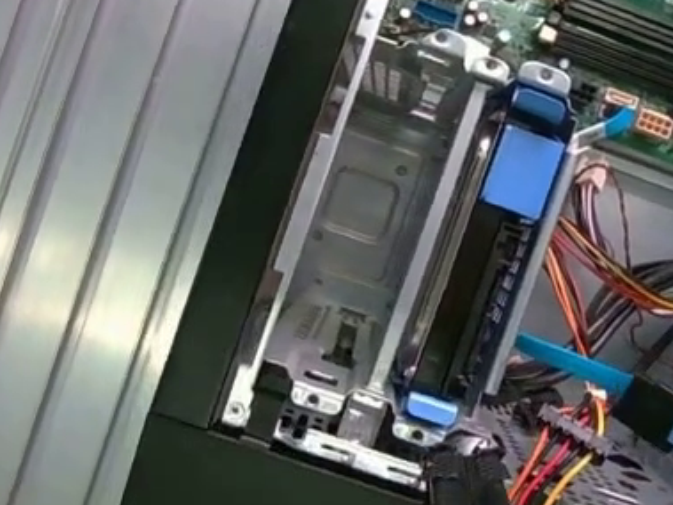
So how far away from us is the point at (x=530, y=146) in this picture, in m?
Along the camera's viewing axis, the point at (x=530, y=146) is 0.222 m out.
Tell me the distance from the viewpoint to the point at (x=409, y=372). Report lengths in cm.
The distance between the lens and the point at (x=409, y=372) is 23.6 cm.
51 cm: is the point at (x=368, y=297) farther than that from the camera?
nope
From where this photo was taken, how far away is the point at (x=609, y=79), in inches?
Measured from the camera, the point at (x=609, y=79) is 13.8 in away.
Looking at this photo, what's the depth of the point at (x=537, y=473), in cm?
From the viewpoint of this photo, the point at (x=537, y=473) is 21.3 cm away.
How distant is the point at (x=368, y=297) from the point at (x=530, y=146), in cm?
The actual distance between the point at (x=530, y=146) and the point at (x=368, y=297) is close to 17.5 cm.
